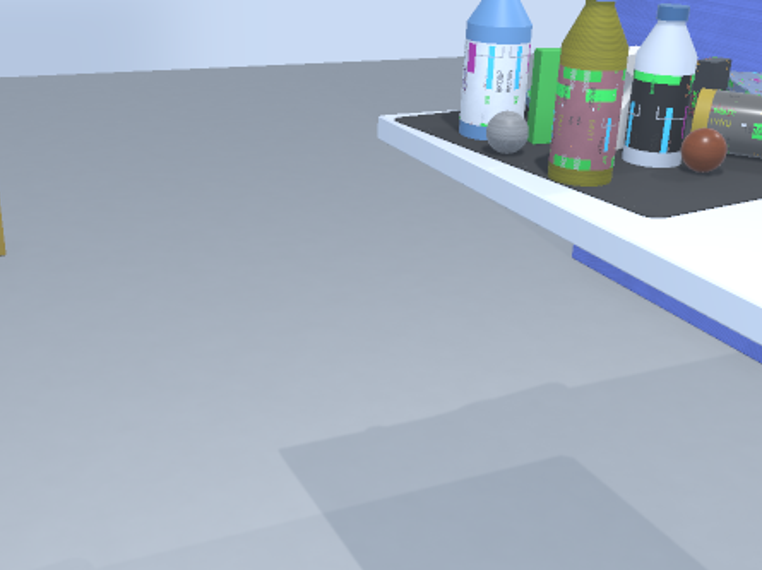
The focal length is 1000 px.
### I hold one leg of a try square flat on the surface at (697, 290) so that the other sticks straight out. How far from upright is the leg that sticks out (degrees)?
90°

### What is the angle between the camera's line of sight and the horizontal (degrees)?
22°

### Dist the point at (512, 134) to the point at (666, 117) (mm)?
149 mm

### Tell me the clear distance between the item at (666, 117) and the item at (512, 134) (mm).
98 mm

